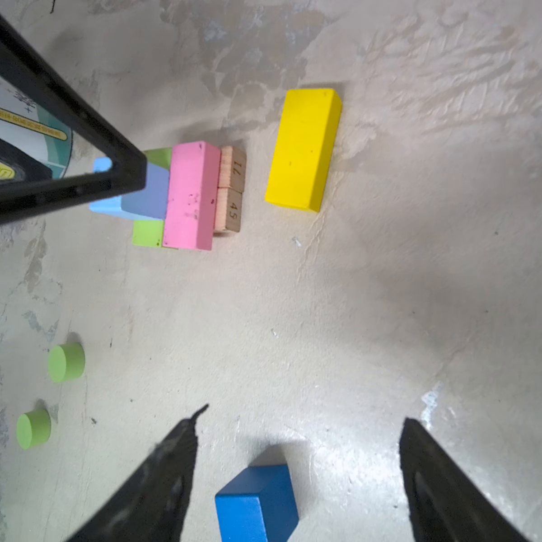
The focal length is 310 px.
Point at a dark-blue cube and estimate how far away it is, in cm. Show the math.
Location: (257, 497)
Opposite edges: (215, 507), (295, 502)
Apparent size = sqrt((295 - 215)**2 + (507 - 502)**2) = 80 px
Actual size ~ 4.3 cm
Depth = focal length * actual size / apparent size = 310 * 4.3 / 80 = 16.7 cm
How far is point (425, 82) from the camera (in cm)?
15.4
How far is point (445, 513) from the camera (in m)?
0.07
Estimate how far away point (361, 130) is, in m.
0.17
